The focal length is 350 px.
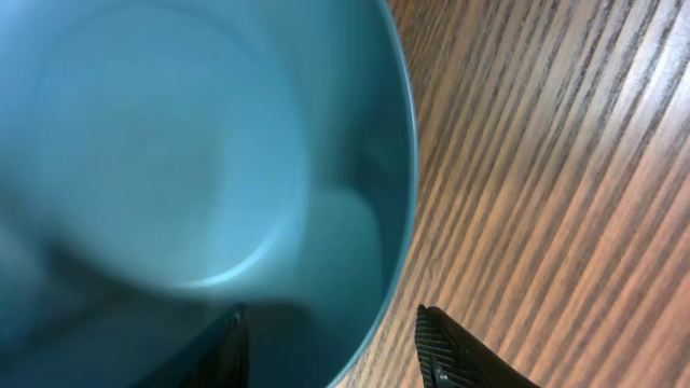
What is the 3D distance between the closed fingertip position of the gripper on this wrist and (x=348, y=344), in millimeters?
11

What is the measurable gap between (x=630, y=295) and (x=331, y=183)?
4.78 inches

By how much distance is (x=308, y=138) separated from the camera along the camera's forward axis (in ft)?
0.43

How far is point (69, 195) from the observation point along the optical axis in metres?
0.15

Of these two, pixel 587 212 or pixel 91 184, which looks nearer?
pixel 587 212

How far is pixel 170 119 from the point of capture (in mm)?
141

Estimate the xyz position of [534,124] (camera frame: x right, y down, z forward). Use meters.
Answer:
(0.068, -0.024, 0.124)

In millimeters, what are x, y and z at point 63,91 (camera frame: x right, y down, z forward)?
(-116, -42, 144)

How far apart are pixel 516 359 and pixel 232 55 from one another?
0.17 meters

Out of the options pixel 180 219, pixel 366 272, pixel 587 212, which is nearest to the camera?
pixel 366 272

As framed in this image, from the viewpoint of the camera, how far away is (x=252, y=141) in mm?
139

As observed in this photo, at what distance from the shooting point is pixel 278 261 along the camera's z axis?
0.477ft

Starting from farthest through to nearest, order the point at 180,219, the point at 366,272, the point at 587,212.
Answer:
the point at 180,219 → the point at 587,212 → the point at 366,272

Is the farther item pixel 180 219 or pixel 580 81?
pixel 180 219

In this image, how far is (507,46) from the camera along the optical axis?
0.12 metres

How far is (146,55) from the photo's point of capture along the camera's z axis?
0.449 ft

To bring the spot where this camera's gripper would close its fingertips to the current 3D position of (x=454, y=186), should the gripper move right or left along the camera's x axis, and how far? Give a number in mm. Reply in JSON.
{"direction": "right", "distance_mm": 43}

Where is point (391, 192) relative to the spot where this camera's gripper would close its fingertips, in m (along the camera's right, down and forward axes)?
(0.014, -0.035, 0.001)

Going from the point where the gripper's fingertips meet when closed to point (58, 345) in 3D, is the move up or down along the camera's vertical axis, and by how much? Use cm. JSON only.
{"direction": "down", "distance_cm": 2.7}

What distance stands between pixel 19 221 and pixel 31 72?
2.55 inches

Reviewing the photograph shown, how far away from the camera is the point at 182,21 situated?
13.2cm

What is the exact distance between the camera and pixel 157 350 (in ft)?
0.47

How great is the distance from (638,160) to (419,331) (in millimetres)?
101

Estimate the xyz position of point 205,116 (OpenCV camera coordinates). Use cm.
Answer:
(-5.4, -3.0, 13.9)

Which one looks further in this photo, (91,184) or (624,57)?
(91,184)

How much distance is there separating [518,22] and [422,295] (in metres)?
0.11

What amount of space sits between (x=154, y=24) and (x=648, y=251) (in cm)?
20.5
